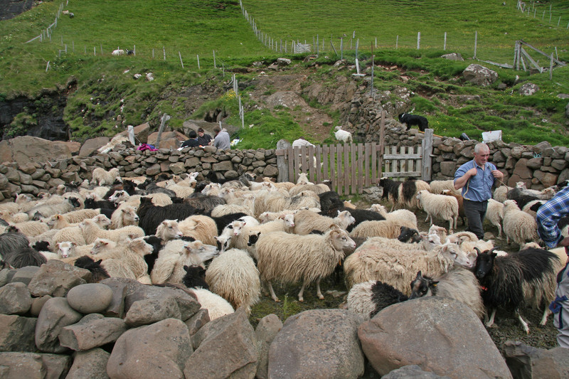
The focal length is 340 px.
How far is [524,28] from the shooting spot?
121 feet

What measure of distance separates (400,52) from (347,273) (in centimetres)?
2406

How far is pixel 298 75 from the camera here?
2533cm

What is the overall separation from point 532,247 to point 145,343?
598cm

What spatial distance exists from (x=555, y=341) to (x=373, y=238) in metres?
2.78

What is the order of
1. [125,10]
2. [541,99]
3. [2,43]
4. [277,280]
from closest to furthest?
[277,280]
[541,99]
[2,43]
[125,10]

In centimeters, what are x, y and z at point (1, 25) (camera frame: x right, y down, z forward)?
(-3438, -1984, 4141)

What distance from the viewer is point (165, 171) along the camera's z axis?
13.9 metres

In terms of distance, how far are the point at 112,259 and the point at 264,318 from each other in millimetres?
2939

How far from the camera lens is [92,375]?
3148 millimetres

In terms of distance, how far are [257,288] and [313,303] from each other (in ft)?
3.28

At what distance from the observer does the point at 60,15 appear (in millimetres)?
44031

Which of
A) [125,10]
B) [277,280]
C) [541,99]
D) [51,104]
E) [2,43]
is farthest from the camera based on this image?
[125,10]

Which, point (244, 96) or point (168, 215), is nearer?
point (168, 215)

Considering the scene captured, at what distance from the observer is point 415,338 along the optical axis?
323 centimetres

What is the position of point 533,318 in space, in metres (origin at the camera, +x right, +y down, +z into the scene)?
(3.67, 1.91, 5.04)

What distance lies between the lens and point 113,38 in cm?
3925

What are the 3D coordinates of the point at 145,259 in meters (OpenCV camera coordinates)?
(-2.42, 1.21, 5.94)

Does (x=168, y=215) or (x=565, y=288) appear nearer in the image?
(x=565, y=288)

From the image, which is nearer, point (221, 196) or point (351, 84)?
point (221, 196)

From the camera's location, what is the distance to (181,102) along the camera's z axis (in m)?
25.4

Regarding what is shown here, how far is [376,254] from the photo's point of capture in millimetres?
5395

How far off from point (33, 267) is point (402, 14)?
5295 centimetres
